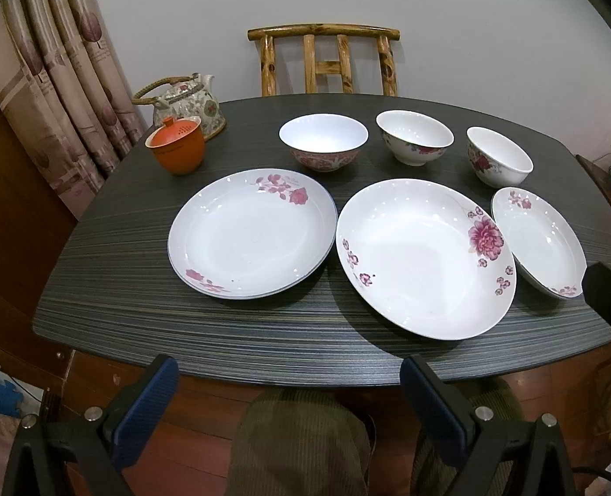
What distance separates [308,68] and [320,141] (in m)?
0.401

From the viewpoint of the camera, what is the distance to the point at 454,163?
356mm

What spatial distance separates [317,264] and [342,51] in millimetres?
636

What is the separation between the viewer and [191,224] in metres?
0.269

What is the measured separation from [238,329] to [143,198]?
0.889 feet

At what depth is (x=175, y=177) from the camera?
1.210ft

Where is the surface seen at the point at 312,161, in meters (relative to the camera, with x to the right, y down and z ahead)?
(0.009, -0.101, 0.302)

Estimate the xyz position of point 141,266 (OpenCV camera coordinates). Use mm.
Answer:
(-184, 18, 263)

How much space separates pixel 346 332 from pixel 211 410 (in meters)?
0.706

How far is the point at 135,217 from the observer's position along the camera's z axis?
31.9cm

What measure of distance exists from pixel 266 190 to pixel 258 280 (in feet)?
0.387

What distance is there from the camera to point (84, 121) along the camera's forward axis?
21.12 inches

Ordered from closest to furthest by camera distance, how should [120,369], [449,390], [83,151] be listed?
[449,390] < [83,151] < [120,369]

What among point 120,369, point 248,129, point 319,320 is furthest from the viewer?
point 120,369

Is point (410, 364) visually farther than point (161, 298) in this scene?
No

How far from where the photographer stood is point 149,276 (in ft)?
0.829

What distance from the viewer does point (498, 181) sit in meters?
0.291

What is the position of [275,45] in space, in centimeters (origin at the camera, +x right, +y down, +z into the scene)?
(-7.0, -56.4, 58.6)

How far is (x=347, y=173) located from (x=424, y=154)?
0.104m

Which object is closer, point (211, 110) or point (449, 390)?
point (449, 390)

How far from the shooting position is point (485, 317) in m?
0.180

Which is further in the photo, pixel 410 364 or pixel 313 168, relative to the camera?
pixel 313 168

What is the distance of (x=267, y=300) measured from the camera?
0.752 ft
